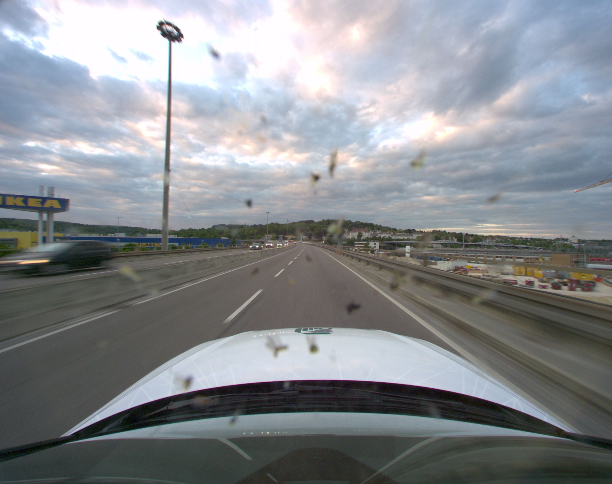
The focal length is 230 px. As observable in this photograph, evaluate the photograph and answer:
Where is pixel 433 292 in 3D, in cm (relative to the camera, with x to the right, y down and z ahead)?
(321, 132, 594)

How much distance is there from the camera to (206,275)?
35.4ft

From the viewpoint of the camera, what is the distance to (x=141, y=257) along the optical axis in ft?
66.7

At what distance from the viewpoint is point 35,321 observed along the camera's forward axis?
437 centimetres

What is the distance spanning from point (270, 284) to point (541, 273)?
8069 cm

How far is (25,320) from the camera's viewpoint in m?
4.39

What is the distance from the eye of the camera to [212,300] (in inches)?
243

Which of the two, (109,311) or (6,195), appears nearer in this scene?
(109,311)

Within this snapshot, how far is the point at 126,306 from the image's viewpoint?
582 cm

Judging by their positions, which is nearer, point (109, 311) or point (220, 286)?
point (109, 311)

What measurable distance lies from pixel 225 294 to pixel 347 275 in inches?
211

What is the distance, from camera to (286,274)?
1079cm

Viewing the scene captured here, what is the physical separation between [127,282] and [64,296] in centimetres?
181

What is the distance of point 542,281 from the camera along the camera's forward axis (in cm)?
5305

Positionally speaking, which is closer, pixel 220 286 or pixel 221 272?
pixel 220 286

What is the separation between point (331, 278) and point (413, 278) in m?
3.38

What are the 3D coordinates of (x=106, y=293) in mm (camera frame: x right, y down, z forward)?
(-5647, 1451, 6354)

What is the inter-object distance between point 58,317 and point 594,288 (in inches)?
2942

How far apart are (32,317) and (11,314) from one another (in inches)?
11.5

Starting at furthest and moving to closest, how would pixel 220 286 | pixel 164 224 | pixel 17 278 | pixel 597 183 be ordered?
pixel 597 183
pixel 164 224
pixel 17 278
pixel 220 286

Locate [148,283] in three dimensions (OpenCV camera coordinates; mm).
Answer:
(-5610, 1475, 7928)

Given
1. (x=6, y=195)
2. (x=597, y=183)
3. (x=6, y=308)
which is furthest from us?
(x=597, y=183)

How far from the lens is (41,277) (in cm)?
974
